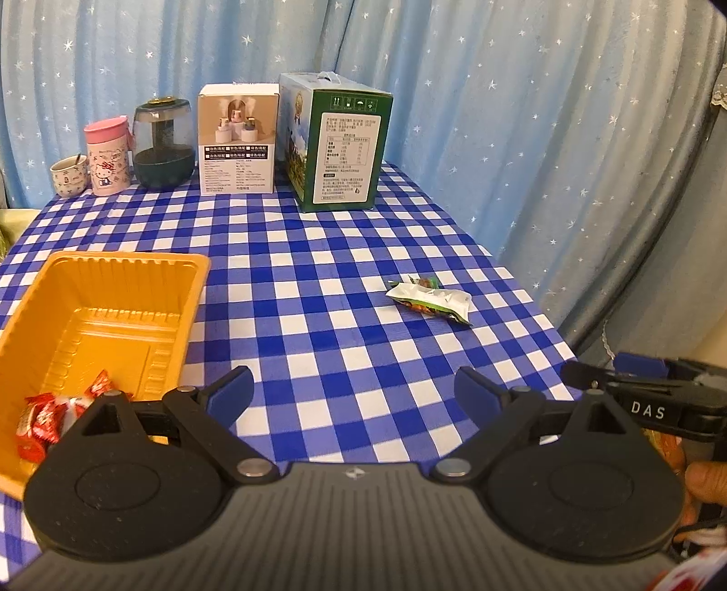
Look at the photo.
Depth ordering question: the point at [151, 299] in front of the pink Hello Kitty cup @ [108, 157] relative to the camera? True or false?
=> True.
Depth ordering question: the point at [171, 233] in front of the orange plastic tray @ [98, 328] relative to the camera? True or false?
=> False.
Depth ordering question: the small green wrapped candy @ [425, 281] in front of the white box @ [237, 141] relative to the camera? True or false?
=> True.
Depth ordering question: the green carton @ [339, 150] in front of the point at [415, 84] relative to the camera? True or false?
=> True.
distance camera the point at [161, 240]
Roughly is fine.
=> Maybe 43 cm.
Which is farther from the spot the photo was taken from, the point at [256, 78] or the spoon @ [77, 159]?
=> The point at [256, 78] is the more distant one.
